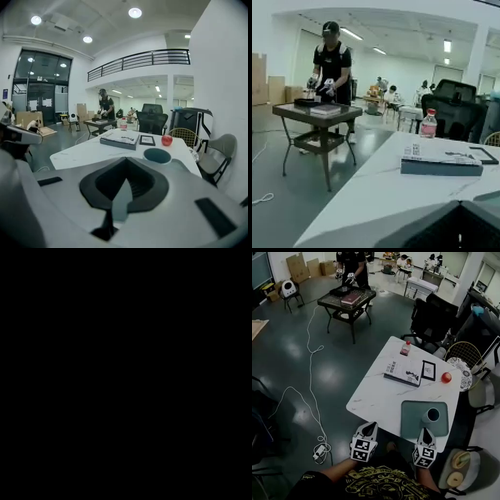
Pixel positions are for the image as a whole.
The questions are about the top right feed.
**Let me know the depth of the point at (440,9). Use cm. Digits only.**
246

**Looking at this photo, would you say the point at (379,92) is nearer to the camera than the point at (425,152)?**
no

**What distance separates the point at (411,20) from the camera? Use cm. Digits only.**
335

